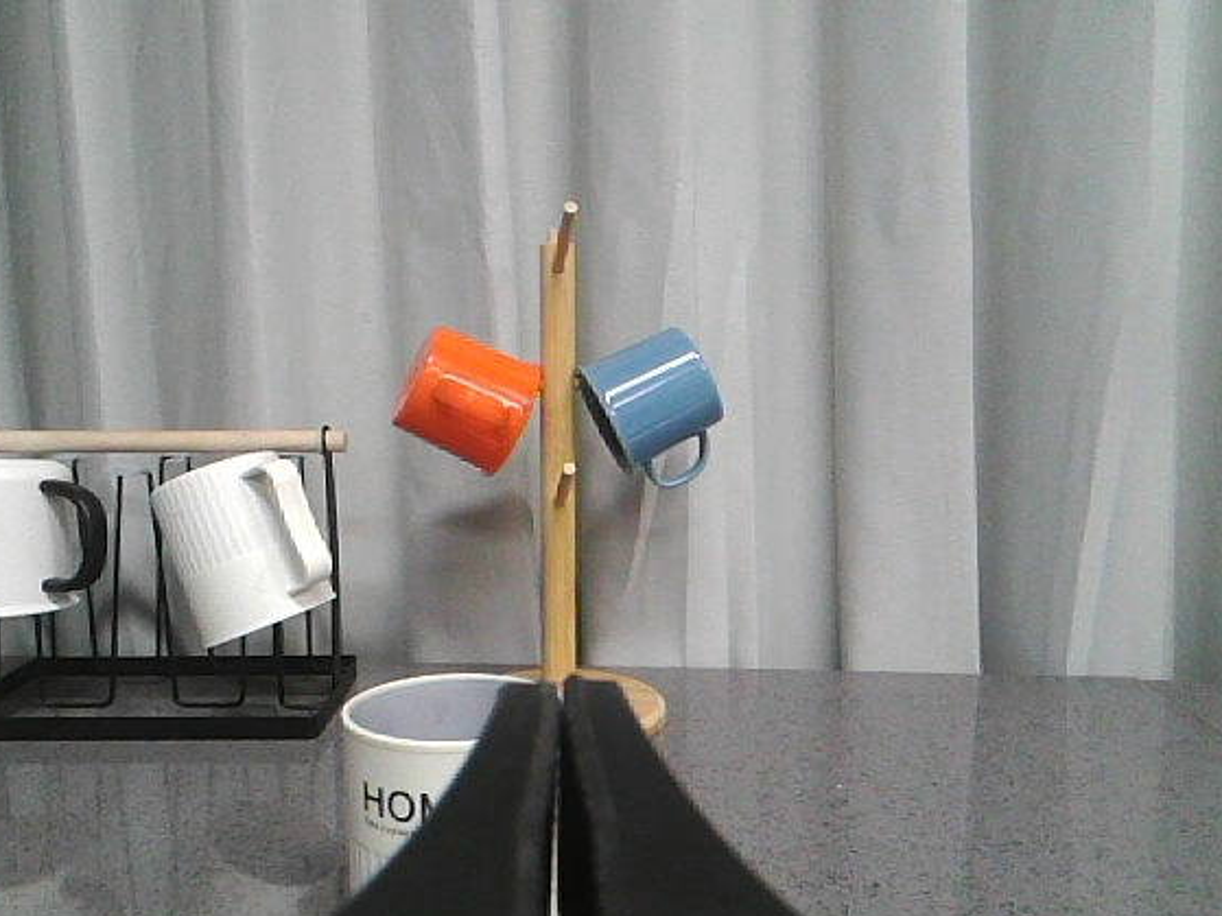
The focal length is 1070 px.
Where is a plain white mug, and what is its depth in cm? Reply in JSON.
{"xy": [241, 536], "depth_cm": 62.7}
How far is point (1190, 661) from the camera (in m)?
0.770
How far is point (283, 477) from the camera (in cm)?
62.7
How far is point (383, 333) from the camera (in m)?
0.792
